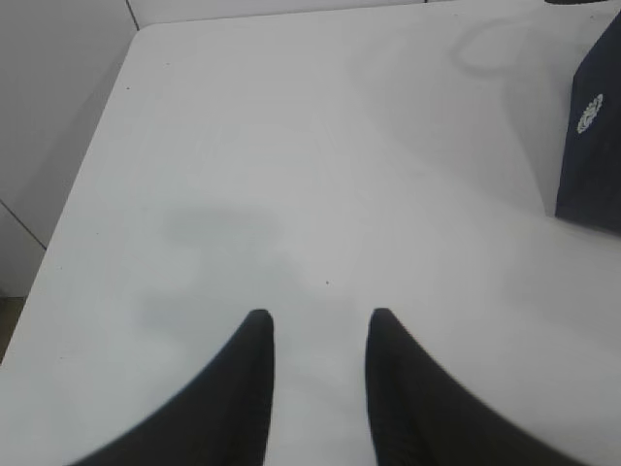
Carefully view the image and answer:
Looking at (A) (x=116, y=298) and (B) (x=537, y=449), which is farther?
(A) (x=116, y=298)

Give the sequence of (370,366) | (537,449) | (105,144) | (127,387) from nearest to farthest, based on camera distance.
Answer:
1. (537,449)
2. (370,366)
3. (127,387)
4. (105,144)

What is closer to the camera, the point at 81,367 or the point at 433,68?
the point at 81,367

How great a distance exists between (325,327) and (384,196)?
0.448 feet

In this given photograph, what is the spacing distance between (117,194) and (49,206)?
0.432 m

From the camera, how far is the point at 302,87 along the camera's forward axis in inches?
21.02

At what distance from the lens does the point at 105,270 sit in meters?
0.401

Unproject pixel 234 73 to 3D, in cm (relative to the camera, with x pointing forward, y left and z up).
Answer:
(55.9, 8.9, 16.8)

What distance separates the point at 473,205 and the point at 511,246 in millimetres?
49

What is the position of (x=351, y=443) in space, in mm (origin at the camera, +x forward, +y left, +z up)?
(307, -26, -144)

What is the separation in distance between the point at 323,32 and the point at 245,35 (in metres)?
0.098

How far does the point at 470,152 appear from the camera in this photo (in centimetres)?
45.5

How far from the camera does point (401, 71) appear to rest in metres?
0.539

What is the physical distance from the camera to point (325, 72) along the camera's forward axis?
549mm

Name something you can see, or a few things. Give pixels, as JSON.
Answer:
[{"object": "lunch bag", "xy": [595, 147]}]

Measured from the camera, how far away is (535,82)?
512 millimetres

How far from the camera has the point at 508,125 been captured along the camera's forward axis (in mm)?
474

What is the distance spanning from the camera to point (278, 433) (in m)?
0.314
